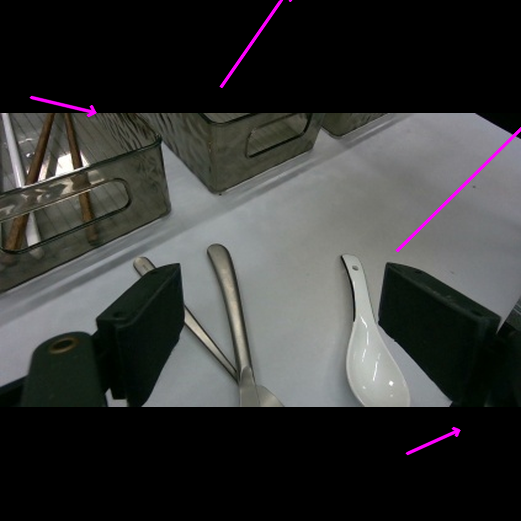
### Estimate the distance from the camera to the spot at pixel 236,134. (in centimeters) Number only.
21.9

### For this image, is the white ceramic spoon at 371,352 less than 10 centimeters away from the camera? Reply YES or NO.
NO.

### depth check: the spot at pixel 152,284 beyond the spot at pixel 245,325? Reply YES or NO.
NO.

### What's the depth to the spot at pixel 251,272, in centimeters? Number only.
23.0

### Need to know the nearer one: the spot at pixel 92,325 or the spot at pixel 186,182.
spot at pixel 92,325

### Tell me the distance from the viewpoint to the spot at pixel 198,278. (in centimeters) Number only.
22.0

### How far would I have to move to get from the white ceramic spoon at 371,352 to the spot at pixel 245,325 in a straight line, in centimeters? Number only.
9.9

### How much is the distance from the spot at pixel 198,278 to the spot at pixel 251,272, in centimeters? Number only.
4.5

